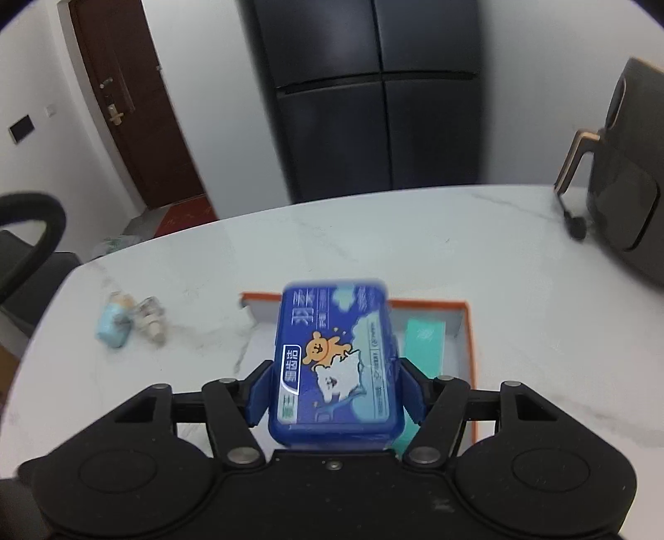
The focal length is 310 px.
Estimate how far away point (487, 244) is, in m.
0.372
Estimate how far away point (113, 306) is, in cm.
34.7
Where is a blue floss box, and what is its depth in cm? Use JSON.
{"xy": [335, 396], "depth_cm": 11.5}
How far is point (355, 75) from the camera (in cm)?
91.1
